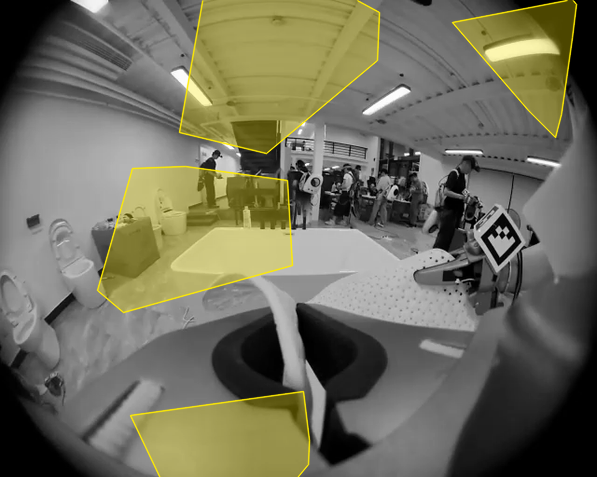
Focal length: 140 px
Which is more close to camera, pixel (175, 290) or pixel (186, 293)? pixel (186, 293)
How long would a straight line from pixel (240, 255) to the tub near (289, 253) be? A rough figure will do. 0.5 meters
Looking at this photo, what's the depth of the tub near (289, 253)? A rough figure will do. 1.3 meters
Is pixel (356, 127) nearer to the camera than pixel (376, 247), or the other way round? pixel (376, 247)
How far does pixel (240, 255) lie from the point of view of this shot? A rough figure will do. 1.2 meters
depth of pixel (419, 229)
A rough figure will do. 3.7 meters
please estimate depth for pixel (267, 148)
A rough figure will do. 4.1 meters
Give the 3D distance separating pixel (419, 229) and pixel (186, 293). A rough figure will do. 5.6 meters
